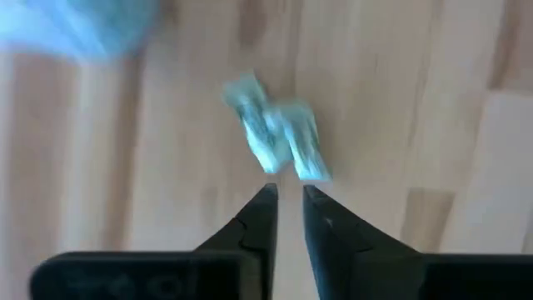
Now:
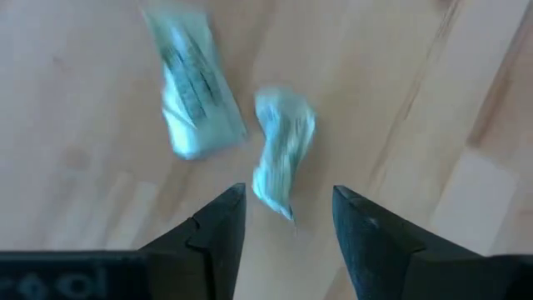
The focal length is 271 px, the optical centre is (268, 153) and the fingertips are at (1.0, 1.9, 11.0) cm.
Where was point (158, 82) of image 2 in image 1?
[241, 129]
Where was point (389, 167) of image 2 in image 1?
[422, 129]
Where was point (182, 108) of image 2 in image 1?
[259, 141]
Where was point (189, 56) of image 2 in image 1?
[253, 108]
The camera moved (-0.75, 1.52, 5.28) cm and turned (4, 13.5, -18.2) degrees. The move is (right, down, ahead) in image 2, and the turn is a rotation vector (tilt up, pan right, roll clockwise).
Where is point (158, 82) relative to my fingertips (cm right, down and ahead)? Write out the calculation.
Match in image 1: (241, 129)
Lens distortion: small
Without the rotation = (241, 129) rotated by (-4, -13.5, 18.2) degrees = (182, 129)
Parallax in y = 129 - 82 = 47 px
Pixels from centre = 129 - 153 = -24 px
Depth = (focal length * move down - pixels from centre * move ahead) / parallax = (271 * 1.52 - (-24) * 5.28) / 47 = (411.92 - (-126.72)) / 47 = 538.64 / 47 = 11.5 cm
Right of the camera = (x - centre x) * depth / focal length = (158 - 268) * 11.5 / 271 = -4.7 cm
Down from the camera = (y - centre y) * depth / focal length = (82 - 153) * 11.5 / 271 = -3.0 cm
From the fingertips = (right, down, depth) - fingertips = (-4.7, -3.0, 11.5) - (1.0, 1.9, 11.0) = (-5.7, -4.9, 0.5) cm
Is that point where the fingertips would close? no
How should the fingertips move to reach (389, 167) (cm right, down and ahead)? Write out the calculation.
Match in image 1: (422, 129)
Lens distortion: small
Without the rotation = (422, 129) rotated by (-4, -13.5, 18.2) degrees = (344, 184)
Parallax in x = 344 - 389 = -45 px
Pixels from centre = 344 - 268 = 76 px
Depth = (focal length * move right - pixels from centre * move ahead) / parallax = (271 * (-0.75) - 76 * 5.28) / (-45) = (-203.25 - 401.28) / (-45) = -604.53 / (-45) = 13.4 cm
Right of the camera = (x - centre x) * depth / focal length = (389 - 268) * 13.4 / 271 = 6.0 cm
Down from the camera = (y - centre y) * depth / focal length = (167 - 153) * 13.4 / 271 = 0.7 cm
From the fingertips = (right, down, depth) - fingertips = (6.0, 0.7, 13.4) - (1.0, 1.9, 11.0) = (5.0, -1.2, 2.4) cm
Is that point where the fingertips would close? no
